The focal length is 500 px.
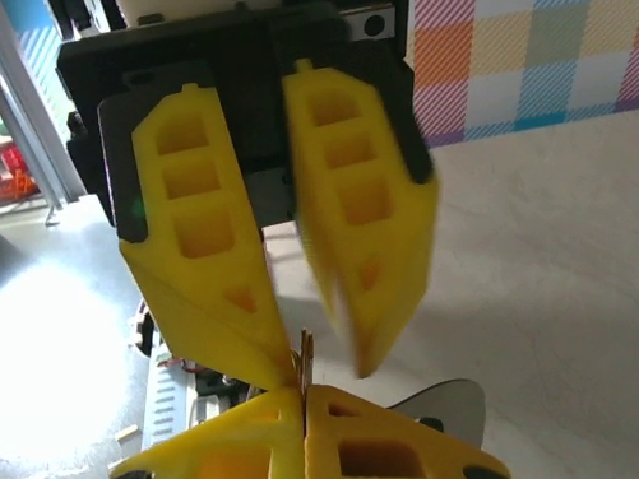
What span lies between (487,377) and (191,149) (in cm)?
42.4

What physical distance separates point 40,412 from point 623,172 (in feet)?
2.435

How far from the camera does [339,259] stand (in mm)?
92

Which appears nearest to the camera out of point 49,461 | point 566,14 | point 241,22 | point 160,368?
point 241,22

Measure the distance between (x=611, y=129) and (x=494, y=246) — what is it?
1.089 feet

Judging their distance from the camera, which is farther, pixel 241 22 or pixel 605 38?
pixel 605 38

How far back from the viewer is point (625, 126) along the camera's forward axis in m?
0.756

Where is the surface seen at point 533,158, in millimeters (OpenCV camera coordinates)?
(301, -115, 716)

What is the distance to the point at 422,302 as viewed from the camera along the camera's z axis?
0.534m

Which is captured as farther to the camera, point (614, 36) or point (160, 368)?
point (614, 36)

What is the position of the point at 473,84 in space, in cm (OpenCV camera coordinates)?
(23.6, -23.9, 77.4)

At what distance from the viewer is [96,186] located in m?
0.140

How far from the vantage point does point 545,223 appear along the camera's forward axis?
1.995ft

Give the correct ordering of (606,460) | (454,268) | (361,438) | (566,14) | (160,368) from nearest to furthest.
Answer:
(361,438) < (606,460) < (160,368) < (454,268) < (566,14)

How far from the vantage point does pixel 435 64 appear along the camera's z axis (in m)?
0.747

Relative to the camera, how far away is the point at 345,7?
5.26 inches

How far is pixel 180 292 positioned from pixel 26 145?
72.4 cm

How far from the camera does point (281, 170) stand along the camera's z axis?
5.78 inches

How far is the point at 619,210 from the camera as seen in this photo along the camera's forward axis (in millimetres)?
613

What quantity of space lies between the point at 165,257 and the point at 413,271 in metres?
0.046

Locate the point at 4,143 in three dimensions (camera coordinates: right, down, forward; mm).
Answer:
(-562, -172, 858)

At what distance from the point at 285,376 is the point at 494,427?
390 mm

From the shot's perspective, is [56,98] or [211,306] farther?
[56,98]
